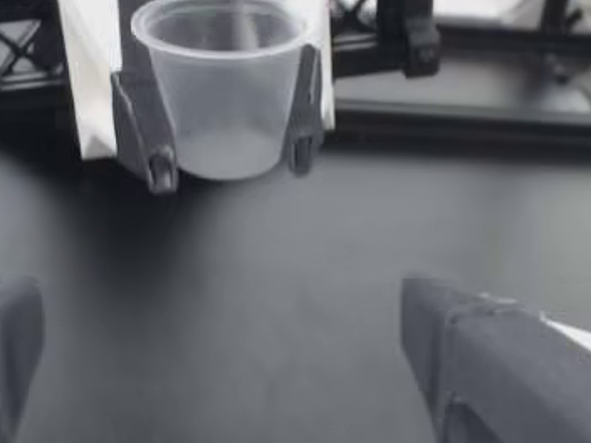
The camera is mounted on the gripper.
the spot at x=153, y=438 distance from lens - 40.8 cm
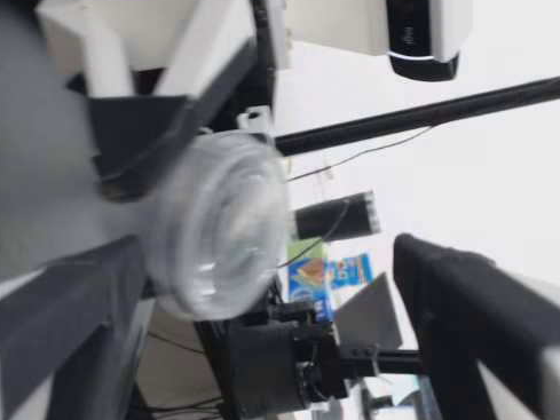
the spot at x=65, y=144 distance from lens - 51.8 cm
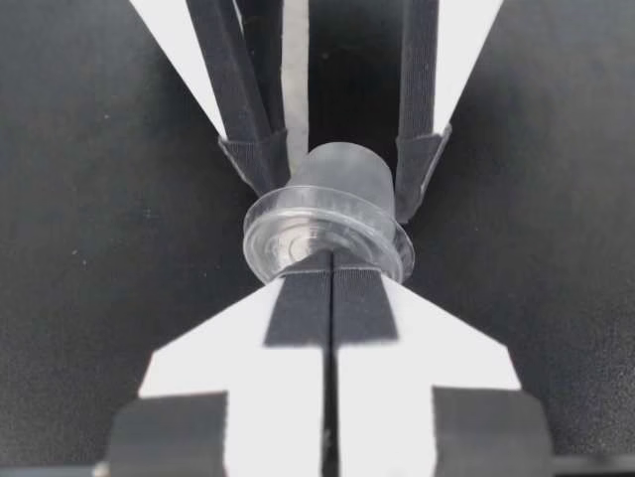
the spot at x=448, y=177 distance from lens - 19.5 cm
